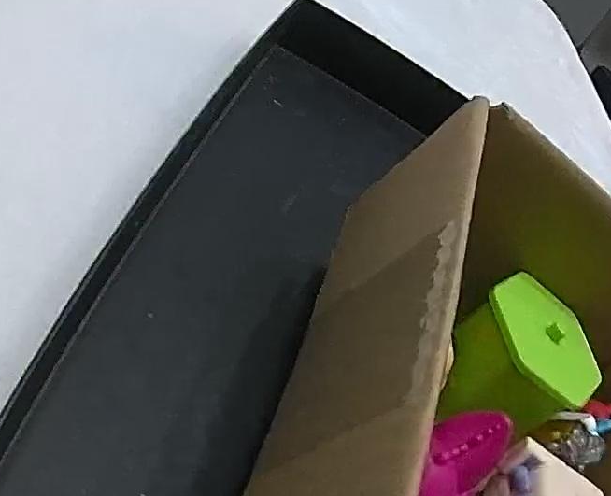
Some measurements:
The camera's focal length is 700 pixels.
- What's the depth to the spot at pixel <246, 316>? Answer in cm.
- 24.4 centimeters
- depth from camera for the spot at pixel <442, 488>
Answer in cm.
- 19.1 centimeters
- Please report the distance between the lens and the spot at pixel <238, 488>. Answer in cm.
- 20.2 centimeters
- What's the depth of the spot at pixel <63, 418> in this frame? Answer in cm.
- 18.8 centimeters
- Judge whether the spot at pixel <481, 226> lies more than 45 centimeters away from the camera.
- nope
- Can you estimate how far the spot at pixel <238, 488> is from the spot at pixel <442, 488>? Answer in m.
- 0.062 meters
